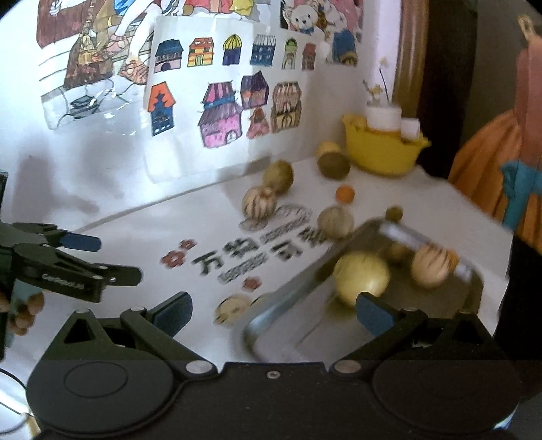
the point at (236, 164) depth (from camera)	43.4 cm
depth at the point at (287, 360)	20.6 cm
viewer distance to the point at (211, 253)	31.0 cm
